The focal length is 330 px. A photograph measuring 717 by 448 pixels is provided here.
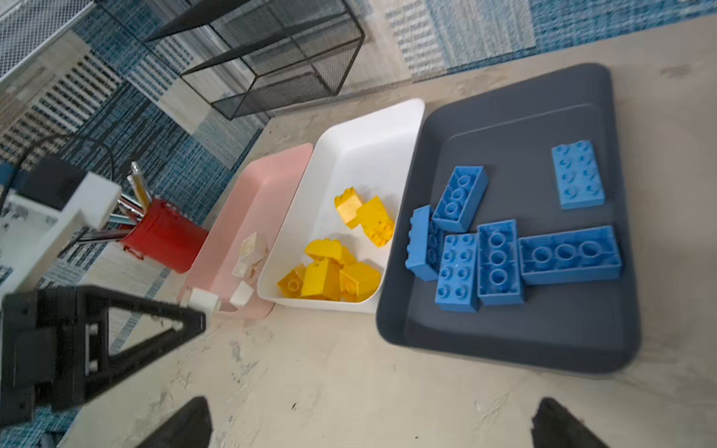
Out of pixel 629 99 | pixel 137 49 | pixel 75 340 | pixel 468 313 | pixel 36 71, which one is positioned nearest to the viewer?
pixel 75 340

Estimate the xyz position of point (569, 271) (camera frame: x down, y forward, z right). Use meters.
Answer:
(0.032, 0.231, 0.154)

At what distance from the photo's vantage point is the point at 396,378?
291 millimetres

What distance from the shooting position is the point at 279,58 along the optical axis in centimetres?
66.0

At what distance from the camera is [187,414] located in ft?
0.275

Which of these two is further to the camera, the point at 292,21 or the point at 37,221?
the point at 292,21

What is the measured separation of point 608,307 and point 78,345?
343 millimetres

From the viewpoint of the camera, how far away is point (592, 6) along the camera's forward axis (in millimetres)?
370

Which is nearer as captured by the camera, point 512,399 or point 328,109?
point 512,399

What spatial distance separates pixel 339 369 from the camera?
33.1 cm

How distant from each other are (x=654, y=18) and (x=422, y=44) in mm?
281

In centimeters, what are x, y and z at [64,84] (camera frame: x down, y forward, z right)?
(-22.5, 59.8, -50.7)

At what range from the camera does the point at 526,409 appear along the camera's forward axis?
226 millimetres

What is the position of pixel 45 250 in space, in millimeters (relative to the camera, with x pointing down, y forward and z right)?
(15, 210, -190)

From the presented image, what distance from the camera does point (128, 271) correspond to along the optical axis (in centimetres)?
68.3

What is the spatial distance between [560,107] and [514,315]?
0.714 ft

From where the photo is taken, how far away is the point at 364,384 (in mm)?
306

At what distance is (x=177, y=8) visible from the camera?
669mm

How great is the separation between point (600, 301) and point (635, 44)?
0.902 feet

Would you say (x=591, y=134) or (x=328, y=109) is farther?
(x=328, y=109)

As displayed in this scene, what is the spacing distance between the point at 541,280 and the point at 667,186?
0.121m

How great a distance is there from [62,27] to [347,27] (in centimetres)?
45.6

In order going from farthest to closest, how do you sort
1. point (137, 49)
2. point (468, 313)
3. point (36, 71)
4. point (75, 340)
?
point (137, 49) → point (36, 71) → point (468, 313) → point (75, 340)
